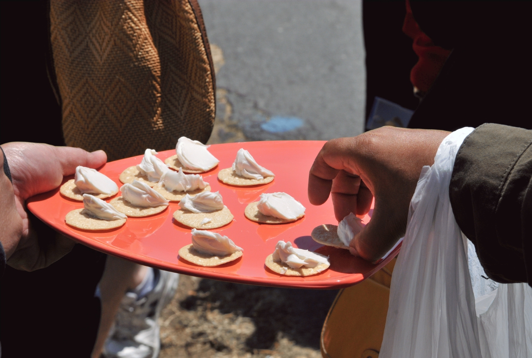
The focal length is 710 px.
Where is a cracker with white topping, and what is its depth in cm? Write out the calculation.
Position in the image: (206, 257)
Opposite edges: (179, 254), (241, 255)
Apparent span = sqrt((241 - 179)^2 + (255 - 254)^2) = 62 px
True span: about 5.7 cm
Depth = focal length * true span / apparent span = 710 * 5.7 / 62 = 65.3 cm
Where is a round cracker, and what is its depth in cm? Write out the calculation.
Position in the image: (293, 271)
Opposite edges: (264, 263), (328, 268)
Apparent span = sqrt((328 - 264)^2 + (268 - 263)^2) = 64 px
True span: about 5.6 cm
Depth = focal length * true span / apparent span = 710 * 5.6 / 64 = 62.1 cm
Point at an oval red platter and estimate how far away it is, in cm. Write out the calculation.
Position in the image: (242, 230)
Opposite edges: (30, 209), (397, 247)
Apparent span = sqrt((397 - 30)^2 + (247 - 209)^2) = 369 px
True span: about 36.3 cm
Depth = focal length * true span / apparent span = 710 * 36.3 / 369 = 69.8 cm
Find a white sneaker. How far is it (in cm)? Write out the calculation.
Position in the image: (140, 321)
Opposite edges: (118, 357), (170, 272)
Apparent span = sqrt((170 - 118)^2 + (357 - 272)^2) = 100 px
True span: about 15.7 cm
Depth = focal length * true span / apparent span = 710 * 15.7 / 100 = 111.5 cm
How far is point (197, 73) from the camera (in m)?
0.869
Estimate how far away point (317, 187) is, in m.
0.699
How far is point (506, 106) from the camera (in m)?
0.879
